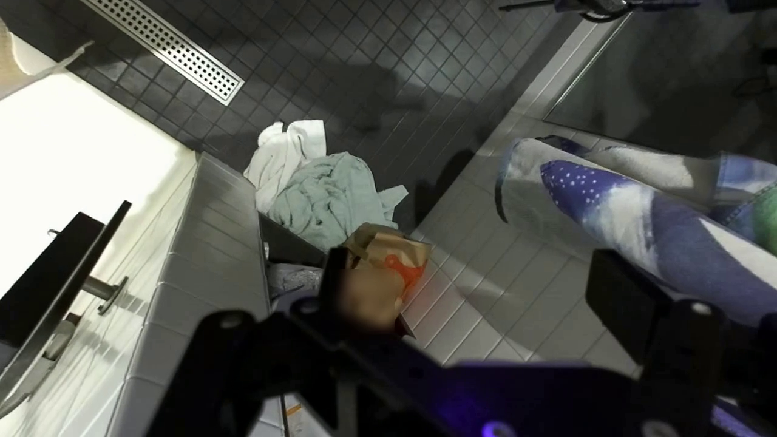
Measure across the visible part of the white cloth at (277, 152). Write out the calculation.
Physical size ≈ 12.3 cm
Opposite edges: (260, 134), (295, 170)
Apparent size = √((295 − 260)² + (170 − 134)²) = 50 px
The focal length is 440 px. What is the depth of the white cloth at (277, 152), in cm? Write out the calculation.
Distance from the camera = focal length × physical size ÷ apparent size = 440 × 12.3 ÷ 50 = 108.2 cm
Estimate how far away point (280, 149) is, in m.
1.093
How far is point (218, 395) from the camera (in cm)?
8.4
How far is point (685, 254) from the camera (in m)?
0.495
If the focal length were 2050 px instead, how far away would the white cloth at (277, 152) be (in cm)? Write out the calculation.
Distance from the camera = focal length × physical size ÷ apparent size = 2050 × 12.3 ÷ 50 = 504.3 cm
